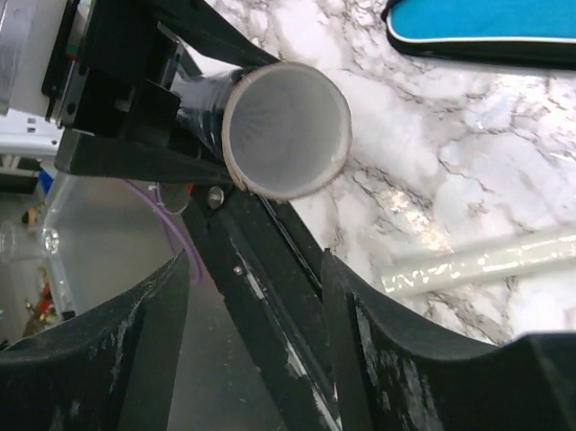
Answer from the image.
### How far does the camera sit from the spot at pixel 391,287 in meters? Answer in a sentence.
The image puts the spot at pixel 391,287 at a depth of 0.357 meters.

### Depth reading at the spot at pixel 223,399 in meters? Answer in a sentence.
Looking through the camera, the spot at pixel 223,399 is about 0.518 meters away.

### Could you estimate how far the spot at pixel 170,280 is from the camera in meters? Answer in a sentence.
The range from the camera to the spot at pixel 170,280 is 0.115 meters.

